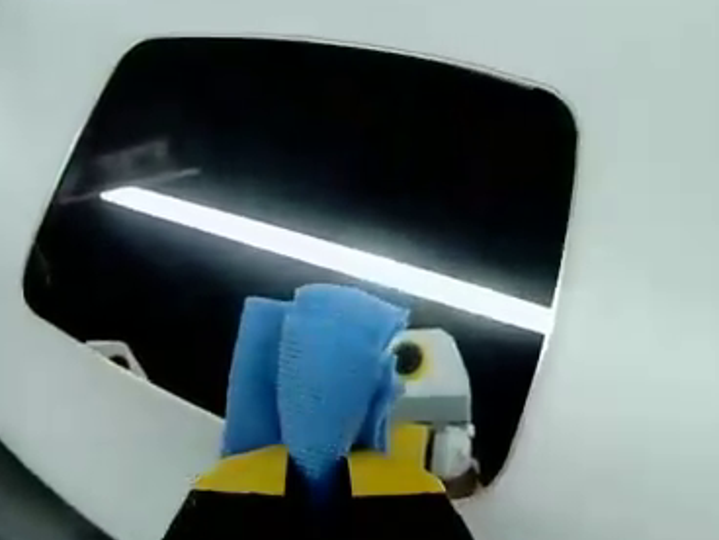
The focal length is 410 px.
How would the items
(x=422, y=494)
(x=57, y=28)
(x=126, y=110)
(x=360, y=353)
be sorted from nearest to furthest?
(x=422, y=494), (x=360, y=353), (x=126, y=110), (x=57, y=28)

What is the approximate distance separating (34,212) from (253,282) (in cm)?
14.3

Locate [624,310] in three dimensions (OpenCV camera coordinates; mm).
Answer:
(98, 15, 129)

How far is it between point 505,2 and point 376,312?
16.5 cm

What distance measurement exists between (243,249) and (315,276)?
0.03 meters

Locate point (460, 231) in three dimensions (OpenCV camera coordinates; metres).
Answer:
(0.034, -0.013, 0.136)

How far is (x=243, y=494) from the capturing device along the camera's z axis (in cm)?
7.7

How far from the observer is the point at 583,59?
152mm

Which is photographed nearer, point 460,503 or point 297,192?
point 460,503

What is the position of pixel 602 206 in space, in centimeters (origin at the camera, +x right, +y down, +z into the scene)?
(9.5, -2.4, 13.8)

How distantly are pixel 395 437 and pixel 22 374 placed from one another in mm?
179

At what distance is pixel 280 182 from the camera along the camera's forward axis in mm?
148

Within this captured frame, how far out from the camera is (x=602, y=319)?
5.10 inches

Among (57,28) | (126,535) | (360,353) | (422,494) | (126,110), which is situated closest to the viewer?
(422,494)

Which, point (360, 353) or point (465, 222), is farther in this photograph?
point (465, 222)

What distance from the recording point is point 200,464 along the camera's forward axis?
0.436ft

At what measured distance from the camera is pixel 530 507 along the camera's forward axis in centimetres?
11.8

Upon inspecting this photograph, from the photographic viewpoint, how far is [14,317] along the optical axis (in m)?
0.16

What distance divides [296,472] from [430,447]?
4.7 cm

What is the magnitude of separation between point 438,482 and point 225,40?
19.7 centimetres

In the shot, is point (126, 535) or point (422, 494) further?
point (126, 535)

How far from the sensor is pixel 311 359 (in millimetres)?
103

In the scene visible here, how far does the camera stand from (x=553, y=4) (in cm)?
16.1
